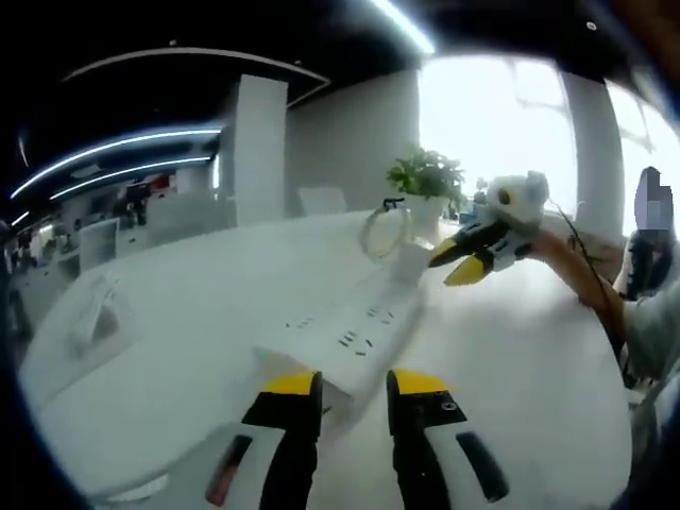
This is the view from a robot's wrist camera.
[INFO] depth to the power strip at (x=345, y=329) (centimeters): 17
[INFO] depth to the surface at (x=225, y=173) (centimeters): 241
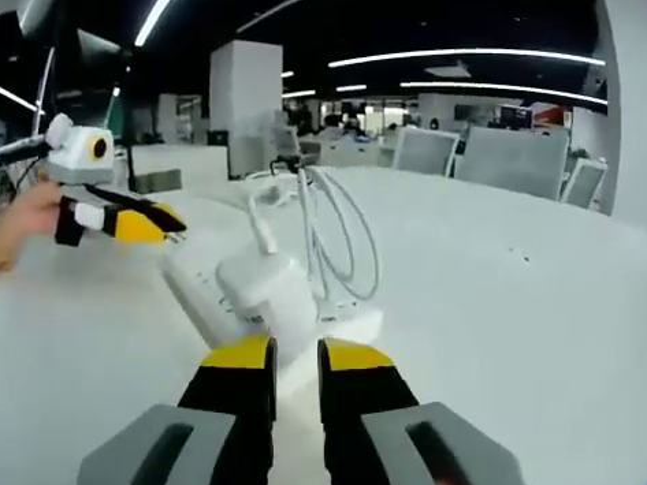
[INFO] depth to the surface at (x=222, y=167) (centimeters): 211
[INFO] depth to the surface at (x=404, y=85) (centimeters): 439
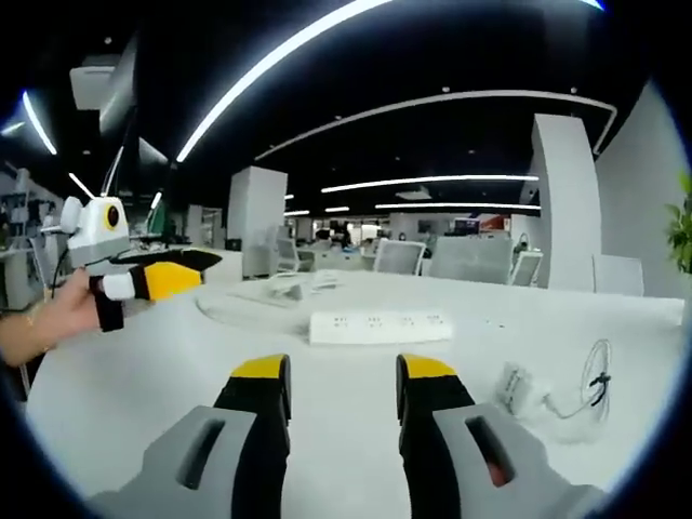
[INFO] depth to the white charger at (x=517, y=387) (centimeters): 13
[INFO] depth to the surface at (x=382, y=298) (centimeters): 57
